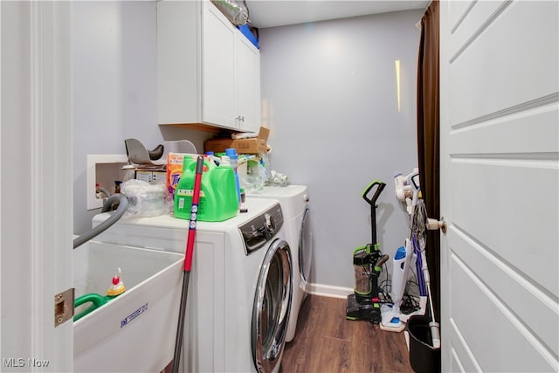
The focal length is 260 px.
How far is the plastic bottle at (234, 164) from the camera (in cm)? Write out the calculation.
Edge pixels: (226, 148), (241, 200)
Real size: about 31.8 cm
Apparent size = sqrt((241 - 226)^2 + (200 - 148)^2) = 54 px
Distance = focal length * real size / apparent size = 260 * 31.8 / 54 = 153.1 cm
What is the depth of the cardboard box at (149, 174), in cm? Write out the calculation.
Edge pixels: (134, 175), (165, 176)
Real size: about 16.3 cm
Apparent size = sqrt((165 - 134)^2 + (176 - 175)^2) = 31 px
Distance = focal length * real size / apparent size = 260 * 16.3 / 31 = 136.7 cm
